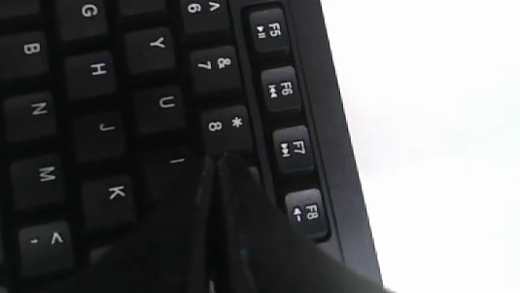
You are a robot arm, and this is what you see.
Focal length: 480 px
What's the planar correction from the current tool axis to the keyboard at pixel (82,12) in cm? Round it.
Left 4 cm / up 4 cm.
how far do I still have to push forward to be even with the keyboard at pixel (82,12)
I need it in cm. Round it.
5 cm.
